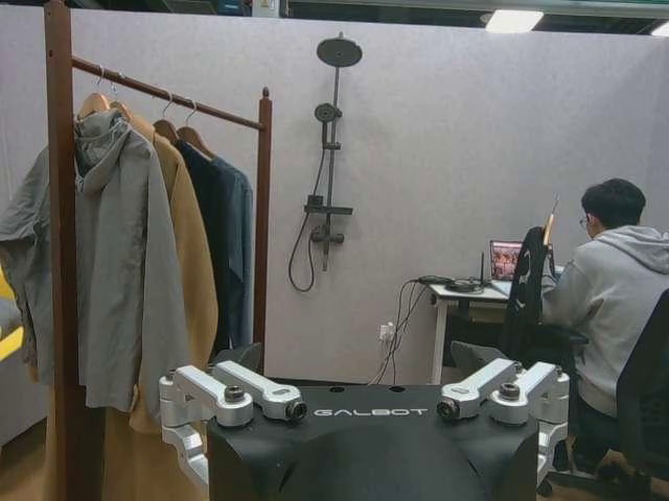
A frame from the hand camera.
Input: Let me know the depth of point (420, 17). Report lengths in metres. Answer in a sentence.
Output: From the viewpoint of this photo, point (420, 17) is 4.72 m away.
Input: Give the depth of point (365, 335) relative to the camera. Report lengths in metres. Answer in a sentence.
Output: Point (365, 335) lies at roughly 2.49 m from the camera.
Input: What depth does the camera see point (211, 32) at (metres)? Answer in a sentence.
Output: By my estimate, point (211, 32) is 2.35 m from the camera.
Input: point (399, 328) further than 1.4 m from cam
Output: yes
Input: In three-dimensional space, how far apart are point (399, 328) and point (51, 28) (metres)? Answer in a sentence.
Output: Going straight from point (399, 328) to point (51, 28) covers 2.09 m.
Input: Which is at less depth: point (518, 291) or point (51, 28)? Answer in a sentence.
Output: Looking at point (518, 291) and point (51, 28), what sits nearer the lens is point (51, 28).
